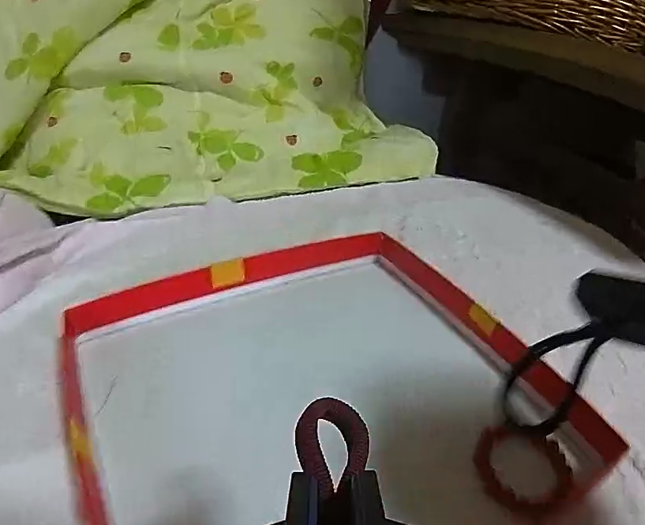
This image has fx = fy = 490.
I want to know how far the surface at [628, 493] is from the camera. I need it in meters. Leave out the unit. 0.224
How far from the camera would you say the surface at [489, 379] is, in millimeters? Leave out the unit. 300
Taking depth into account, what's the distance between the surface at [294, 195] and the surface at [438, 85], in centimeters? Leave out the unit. 65.6
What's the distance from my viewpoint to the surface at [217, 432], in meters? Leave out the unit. 0.251
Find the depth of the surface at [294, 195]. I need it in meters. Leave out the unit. 0.603
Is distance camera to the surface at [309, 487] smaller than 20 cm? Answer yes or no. yes
